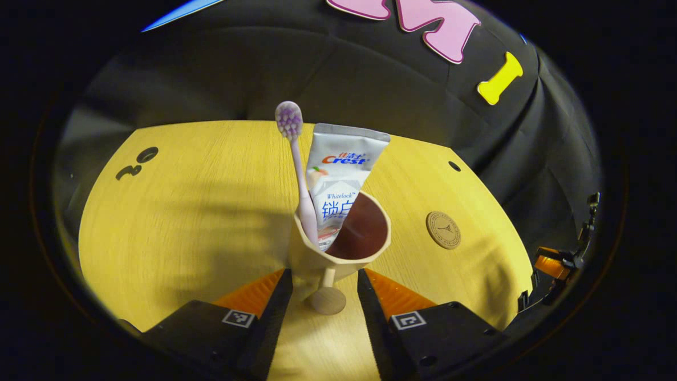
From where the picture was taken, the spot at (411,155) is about 17.6 inches away.
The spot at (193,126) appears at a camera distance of 11.3 inches.
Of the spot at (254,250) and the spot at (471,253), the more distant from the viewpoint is the spot at (471,253).
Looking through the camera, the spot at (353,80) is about 11.7 inches away.
